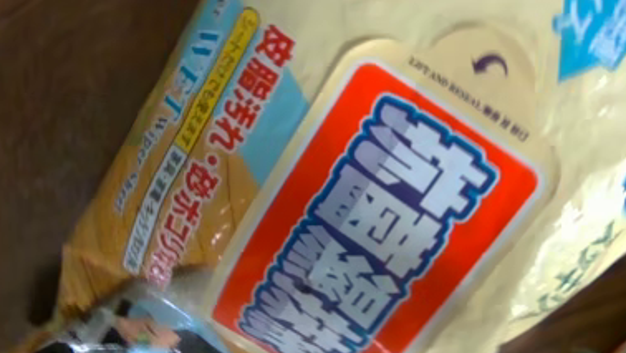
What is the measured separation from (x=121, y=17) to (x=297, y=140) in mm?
68

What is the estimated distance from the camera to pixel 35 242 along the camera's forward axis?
0.17 metres

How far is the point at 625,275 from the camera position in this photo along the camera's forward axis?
16.2cm

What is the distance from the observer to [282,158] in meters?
0.11

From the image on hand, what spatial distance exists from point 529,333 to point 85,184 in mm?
146

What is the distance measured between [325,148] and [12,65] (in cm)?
9.9

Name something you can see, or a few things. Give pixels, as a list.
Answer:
- wipes pack (373, 214)

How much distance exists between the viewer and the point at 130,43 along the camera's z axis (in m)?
0.15

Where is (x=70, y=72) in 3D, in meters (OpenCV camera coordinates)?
(-0.068, -0.029, 0.150)

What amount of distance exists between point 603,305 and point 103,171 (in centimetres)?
15.9

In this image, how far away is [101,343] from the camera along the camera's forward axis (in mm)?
140

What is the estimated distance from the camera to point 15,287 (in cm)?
17.7

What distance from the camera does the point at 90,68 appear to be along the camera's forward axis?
150 millimetres

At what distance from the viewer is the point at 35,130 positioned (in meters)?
0.16

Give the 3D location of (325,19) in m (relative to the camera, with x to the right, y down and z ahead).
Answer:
(0.003, -0.031, 0.107)

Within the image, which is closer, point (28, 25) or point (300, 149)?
point (300, 149)

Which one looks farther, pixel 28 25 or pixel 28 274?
pixel 28 274

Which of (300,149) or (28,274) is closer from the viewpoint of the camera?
(300,149)
